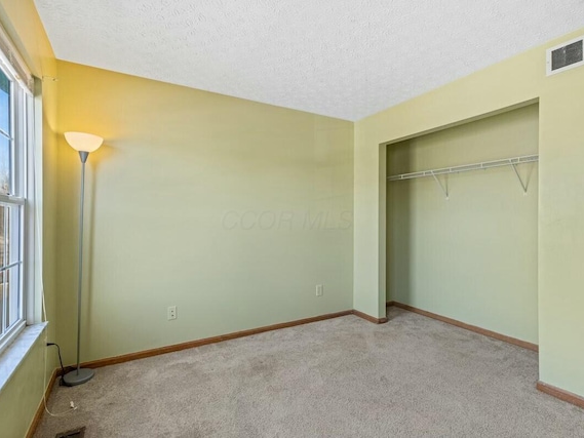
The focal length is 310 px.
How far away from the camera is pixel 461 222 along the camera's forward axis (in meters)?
3.53

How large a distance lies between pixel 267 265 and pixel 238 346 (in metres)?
0.85

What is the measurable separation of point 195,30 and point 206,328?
2.51 meters

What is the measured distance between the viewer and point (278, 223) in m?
3.44

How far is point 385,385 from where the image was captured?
7.60 feet

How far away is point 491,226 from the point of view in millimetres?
3265

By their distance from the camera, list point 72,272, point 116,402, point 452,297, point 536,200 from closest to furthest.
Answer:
point 116,402
point 72,272
point 536,200
point 452,297

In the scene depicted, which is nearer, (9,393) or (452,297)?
(9,393)

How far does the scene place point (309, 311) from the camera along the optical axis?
3666 millimetres

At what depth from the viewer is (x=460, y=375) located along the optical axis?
2448 mm

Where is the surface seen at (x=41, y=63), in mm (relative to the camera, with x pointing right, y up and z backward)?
(-1616, 1006, -2000)

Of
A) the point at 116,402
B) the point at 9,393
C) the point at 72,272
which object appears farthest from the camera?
the point at 72,272

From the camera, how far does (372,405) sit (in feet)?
6.82

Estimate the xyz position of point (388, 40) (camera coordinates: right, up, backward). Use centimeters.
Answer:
(66, 123, -218)

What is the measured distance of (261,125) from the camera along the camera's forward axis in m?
3.32

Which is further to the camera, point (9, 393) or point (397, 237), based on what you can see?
point (397, 237)

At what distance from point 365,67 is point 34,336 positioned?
9.64 ft

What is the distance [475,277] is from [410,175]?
1.33 m

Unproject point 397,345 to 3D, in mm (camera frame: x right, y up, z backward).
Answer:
(1009, -1207, -3027)

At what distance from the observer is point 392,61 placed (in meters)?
2.47

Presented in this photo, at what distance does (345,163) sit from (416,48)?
1732 millimetres

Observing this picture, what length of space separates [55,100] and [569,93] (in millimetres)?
3642

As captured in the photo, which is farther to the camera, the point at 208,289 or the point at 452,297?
the point at 452,297
